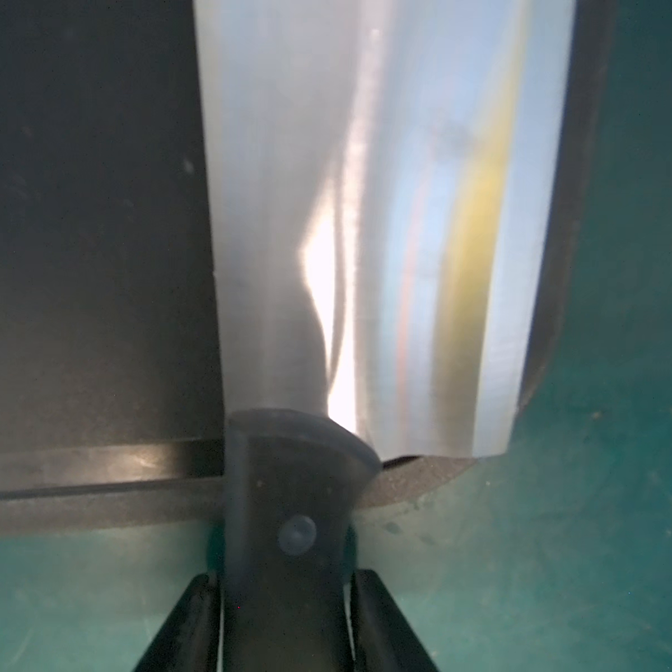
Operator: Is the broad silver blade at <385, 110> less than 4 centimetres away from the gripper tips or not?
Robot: No.
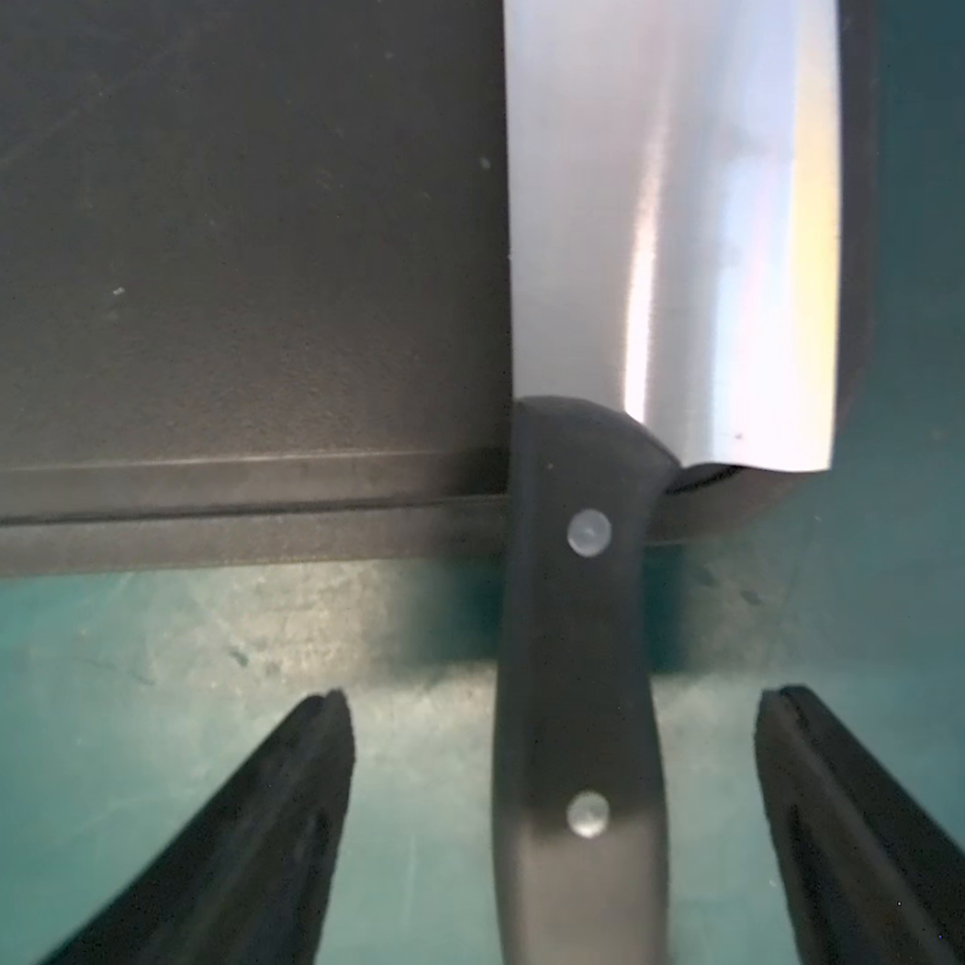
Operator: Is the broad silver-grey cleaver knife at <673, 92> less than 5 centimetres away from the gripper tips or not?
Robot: No.
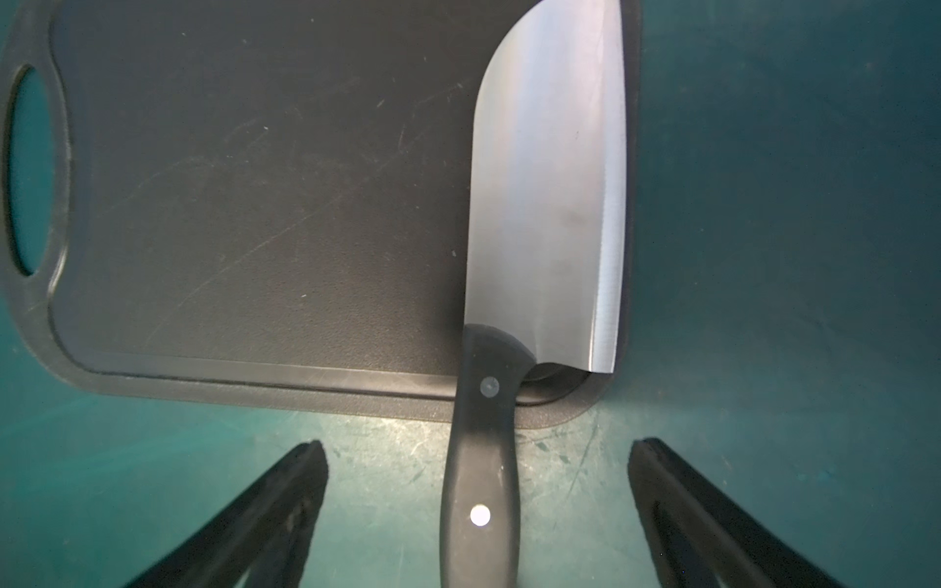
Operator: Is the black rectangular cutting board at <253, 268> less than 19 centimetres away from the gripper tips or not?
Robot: Yes.
